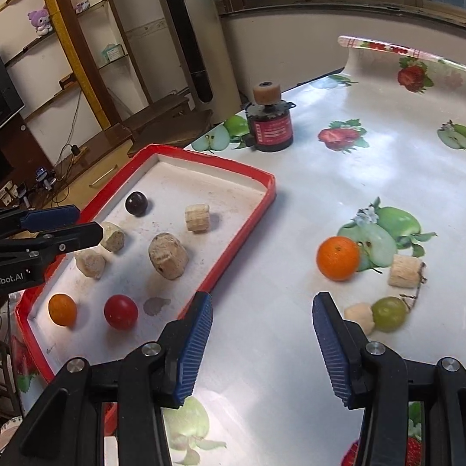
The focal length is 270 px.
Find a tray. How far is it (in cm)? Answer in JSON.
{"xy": [175, 179], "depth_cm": 32.9}
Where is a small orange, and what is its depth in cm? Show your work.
Location: (339, 253)
Opposite edges: (328, 278), (348, 238)
Apparent size = sqrt((348 - 328)^2 + (278 - 238)^2) = 45 px
Actual size: about 3.6 cm
Distance = focal length * actual size / apparent size = 270 * 3.6 / 45 = 21.6 cm
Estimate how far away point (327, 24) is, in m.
1.102
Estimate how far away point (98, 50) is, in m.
1.333
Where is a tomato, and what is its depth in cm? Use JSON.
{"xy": [120, 307], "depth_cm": 20.2}
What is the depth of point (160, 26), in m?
1.539
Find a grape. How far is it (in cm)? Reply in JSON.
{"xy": [389, 311], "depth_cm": 16.8}
